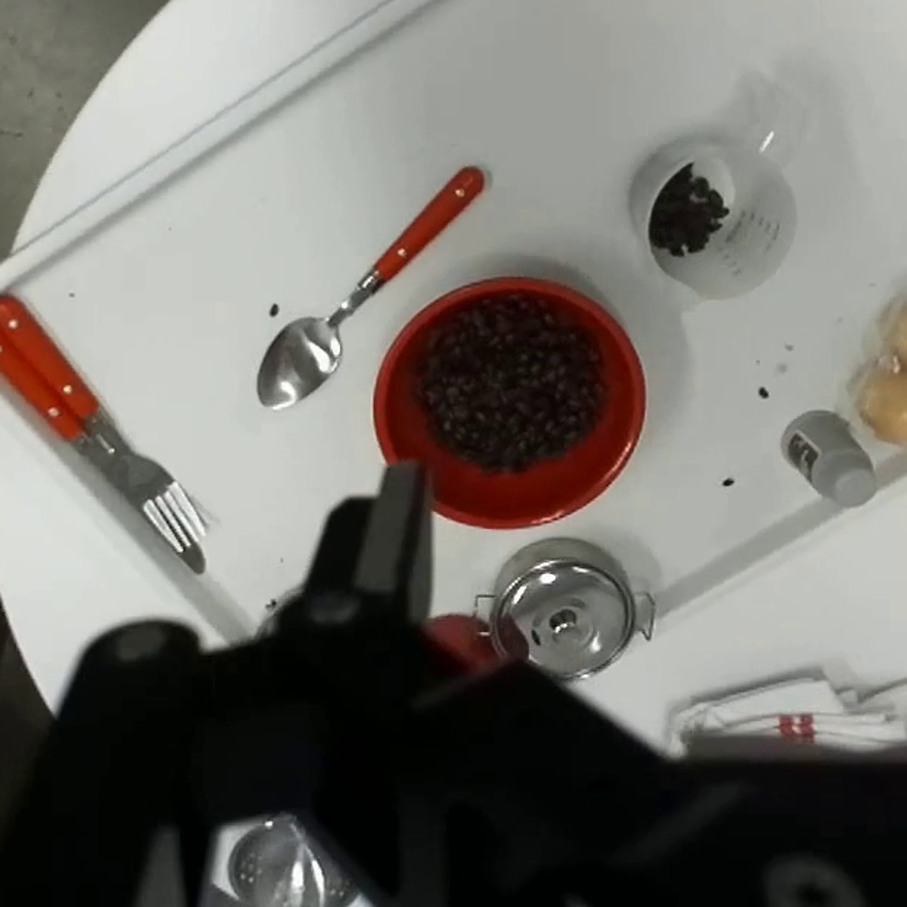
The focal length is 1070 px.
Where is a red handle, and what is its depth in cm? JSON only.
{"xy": [462, 189], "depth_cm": 64.0}
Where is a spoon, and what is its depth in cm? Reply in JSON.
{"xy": [301, 359], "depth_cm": 67.9}
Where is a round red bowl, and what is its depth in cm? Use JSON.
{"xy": [494, 502], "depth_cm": 69.9}
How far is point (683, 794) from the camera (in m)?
0.082
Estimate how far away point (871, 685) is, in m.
0.838
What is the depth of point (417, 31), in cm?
61.2
